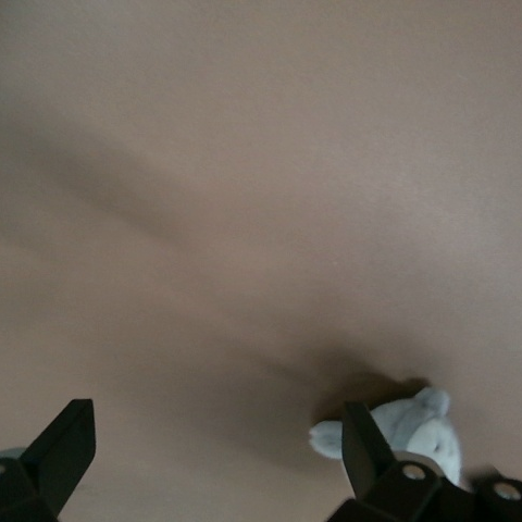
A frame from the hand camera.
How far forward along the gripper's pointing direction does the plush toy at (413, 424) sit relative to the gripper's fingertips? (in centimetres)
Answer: 13.8 cm
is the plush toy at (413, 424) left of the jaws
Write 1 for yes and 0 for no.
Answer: 0
